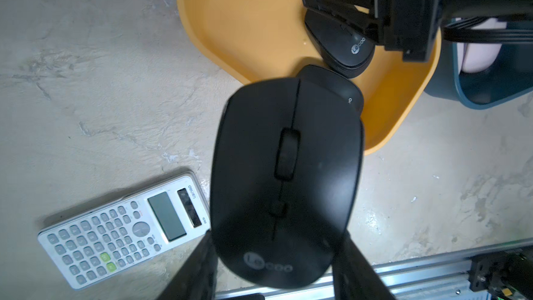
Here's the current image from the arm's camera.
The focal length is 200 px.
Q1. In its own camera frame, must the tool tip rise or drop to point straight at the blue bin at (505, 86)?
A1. up

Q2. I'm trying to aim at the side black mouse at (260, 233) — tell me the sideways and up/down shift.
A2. left 0.007m, up 0.022m

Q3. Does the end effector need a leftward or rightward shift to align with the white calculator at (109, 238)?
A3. left

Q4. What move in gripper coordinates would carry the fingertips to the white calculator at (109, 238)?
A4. left 0.189m, down 0.116m, forward 0.088m

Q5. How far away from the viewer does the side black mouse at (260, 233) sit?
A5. approximately 0.075m

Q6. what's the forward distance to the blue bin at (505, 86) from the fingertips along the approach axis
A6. approximately 0.196m

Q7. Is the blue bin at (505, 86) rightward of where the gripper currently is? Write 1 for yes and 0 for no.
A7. 1

